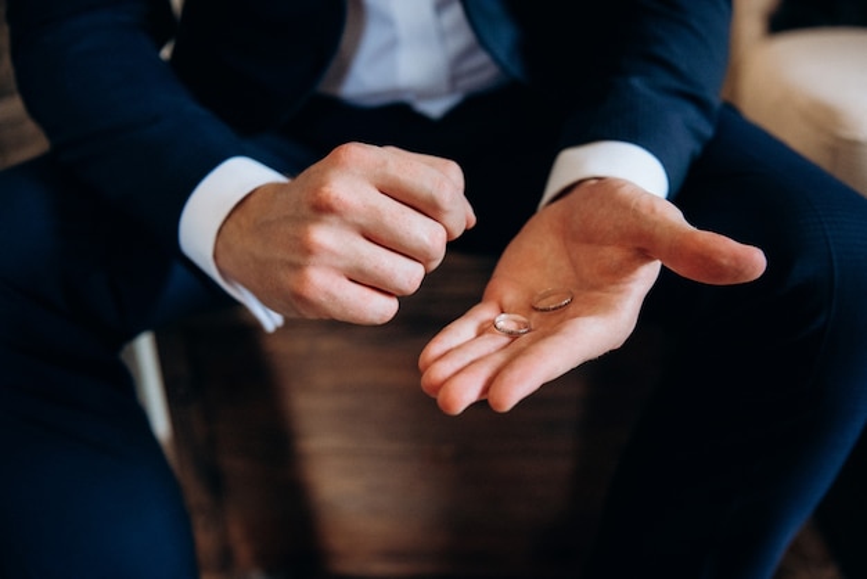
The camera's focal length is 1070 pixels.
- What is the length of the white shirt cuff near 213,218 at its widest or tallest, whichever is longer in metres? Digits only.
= 0.095
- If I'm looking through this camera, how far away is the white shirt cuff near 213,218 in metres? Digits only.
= 0.584
